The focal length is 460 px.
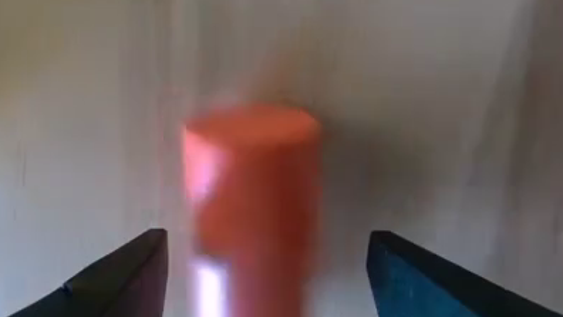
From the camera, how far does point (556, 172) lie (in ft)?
0.373

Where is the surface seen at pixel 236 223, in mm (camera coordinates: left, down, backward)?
(9, 14, -94)

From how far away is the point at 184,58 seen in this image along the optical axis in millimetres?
108

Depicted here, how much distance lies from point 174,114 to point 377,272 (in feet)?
0.198

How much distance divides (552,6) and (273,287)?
0.083 meters

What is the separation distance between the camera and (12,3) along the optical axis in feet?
0.345

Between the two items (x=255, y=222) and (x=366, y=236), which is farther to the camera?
(x=366, y=236)

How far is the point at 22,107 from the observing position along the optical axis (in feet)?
0.372

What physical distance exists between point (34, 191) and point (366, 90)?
0.092 metres

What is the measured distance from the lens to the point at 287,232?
9.8cm

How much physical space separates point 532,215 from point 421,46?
0.165ft

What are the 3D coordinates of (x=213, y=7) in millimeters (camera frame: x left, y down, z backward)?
(15, -34, -104)

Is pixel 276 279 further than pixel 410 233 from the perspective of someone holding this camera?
No

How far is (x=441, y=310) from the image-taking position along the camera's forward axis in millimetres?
78

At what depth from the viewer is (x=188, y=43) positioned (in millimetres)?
107

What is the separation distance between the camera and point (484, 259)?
4.80 inches

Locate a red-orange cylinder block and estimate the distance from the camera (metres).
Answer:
[253, 240], 0.095 metres

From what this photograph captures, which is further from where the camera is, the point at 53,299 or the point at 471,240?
the point at 471,240
